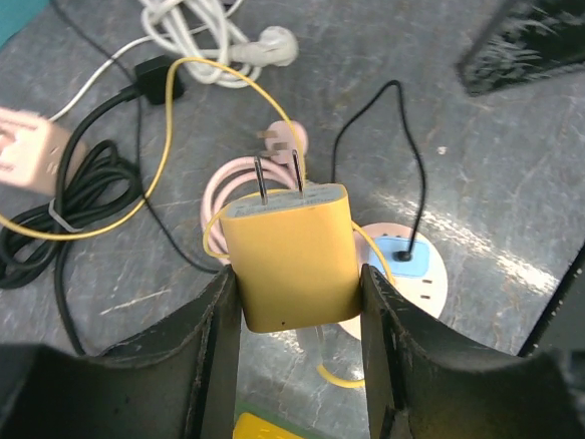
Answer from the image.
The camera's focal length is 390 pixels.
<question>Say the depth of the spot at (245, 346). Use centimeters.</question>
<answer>35</answer>
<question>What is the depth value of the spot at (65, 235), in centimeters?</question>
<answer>34</answer>
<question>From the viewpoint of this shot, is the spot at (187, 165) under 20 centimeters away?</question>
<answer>no</answer>
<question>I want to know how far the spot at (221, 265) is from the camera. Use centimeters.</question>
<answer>36</answer>
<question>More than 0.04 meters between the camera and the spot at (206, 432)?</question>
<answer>yes</answer>
